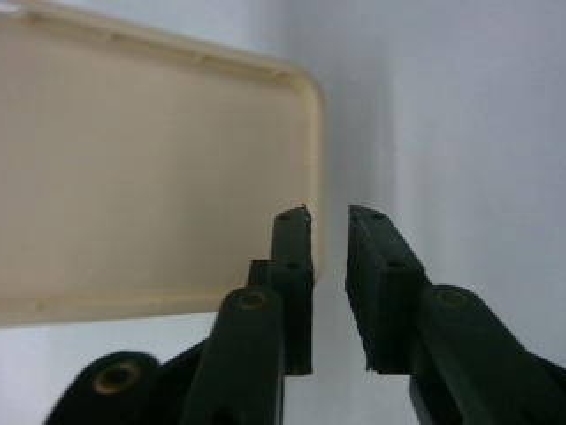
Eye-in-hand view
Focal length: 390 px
<question>How much distance lies between the spot at [39, 351] and the spot at [124, 177], point to point? Measure in cm.</question>
<answer>Roughly 21.2 centimeters.</answer>
<question>Does the spot at [430, 186] lie beyond 7 centimeters of the camera? Return a boolean.</question>
<answer>True</answer>
<question>Checking: how far is the spot at [101, 239] from the spot at [487, 280]? Measure in cm.</question>
<answer>Roughly 13.6 centimeters.</answer>
<question>Tell me how far into the scene the spot at [78, 220] sits, measured from the camera. Measure in cm.</question>
<answer>Roughly 11.5 centimeters.</answer>
<question>How far back from the spot at [487, 280] is the spot at [39, 351] along the optical axis? Measure in cm.</question>
<answer>Roughly 12.0 centimeters.</answer>
